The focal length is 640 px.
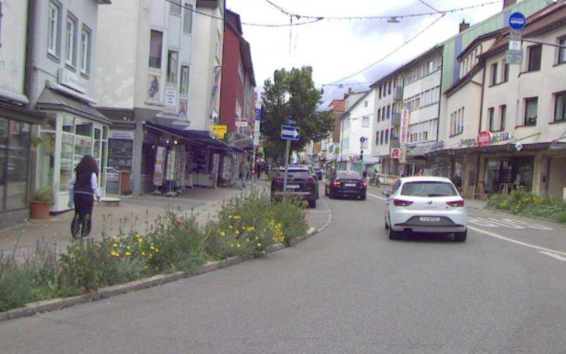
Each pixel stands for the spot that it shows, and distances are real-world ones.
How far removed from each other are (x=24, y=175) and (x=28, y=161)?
38 cm

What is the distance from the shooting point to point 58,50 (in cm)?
1729

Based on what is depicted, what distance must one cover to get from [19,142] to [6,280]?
7.91m

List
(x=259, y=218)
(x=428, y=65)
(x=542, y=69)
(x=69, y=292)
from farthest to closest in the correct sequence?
1. (x=428, y=65)
2. (x=542, y=69)
3. (x=259, y=218)
4. (x=69, y=292)

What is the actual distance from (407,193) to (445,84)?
4053cm

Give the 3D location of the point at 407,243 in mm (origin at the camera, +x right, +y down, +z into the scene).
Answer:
(2453, 1280, 13016)

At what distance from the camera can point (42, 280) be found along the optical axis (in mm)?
7341

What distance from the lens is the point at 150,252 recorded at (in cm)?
919

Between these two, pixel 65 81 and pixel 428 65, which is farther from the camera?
pixel 428 65

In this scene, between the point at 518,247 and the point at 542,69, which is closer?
the point at 518,247

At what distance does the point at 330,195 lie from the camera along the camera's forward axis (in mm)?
29516

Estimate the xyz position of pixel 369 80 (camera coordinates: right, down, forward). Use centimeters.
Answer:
(1049, -1149, 8034)

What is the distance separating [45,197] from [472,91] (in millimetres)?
35049

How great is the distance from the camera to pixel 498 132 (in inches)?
1469

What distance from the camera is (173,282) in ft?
27.0

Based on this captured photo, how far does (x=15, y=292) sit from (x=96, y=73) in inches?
707

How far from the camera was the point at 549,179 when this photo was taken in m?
35.6

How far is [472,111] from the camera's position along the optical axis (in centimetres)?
4419

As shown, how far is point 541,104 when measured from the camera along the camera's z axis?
1388 inches

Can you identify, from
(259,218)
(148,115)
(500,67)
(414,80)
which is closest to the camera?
(259,218)

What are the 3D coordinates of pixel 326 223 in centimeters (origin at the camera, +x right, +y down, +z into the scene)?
(111, 118, 1690)

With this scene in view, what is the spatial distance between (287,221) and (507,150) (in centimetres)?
2835

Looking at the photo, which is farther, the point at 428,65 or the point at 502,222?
the point at 428,65
